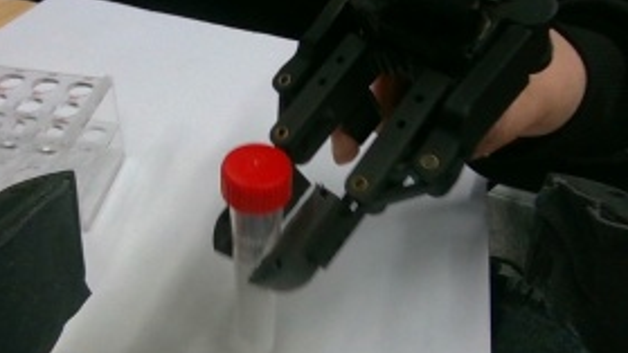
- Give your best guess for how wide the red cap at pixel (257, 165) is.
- 2.0 centimeters.
